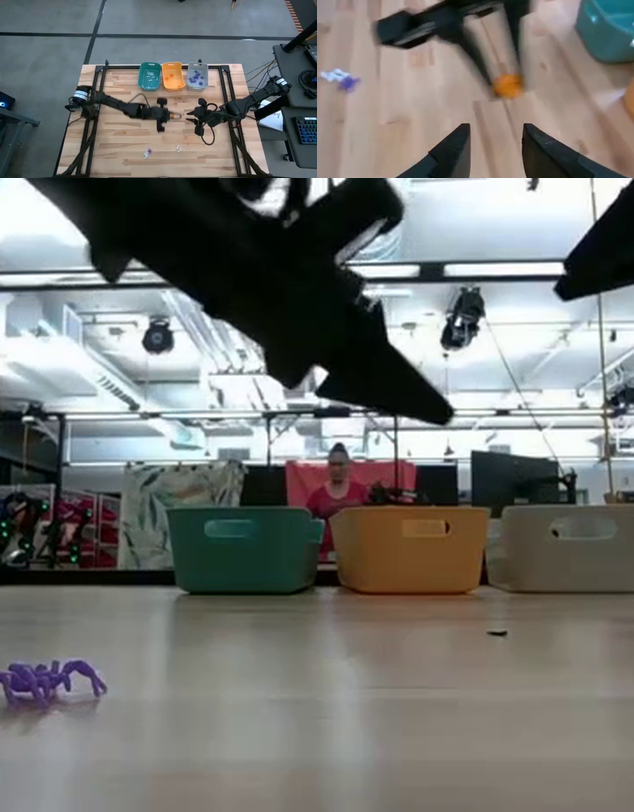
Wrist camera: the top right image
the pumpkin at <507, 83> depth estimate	20 cm.
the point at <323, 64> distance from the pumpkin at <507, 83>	33 cm.
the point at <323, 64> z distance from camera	38 cm.
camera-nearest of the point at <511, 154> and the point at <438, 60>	The point at <511, 154>.
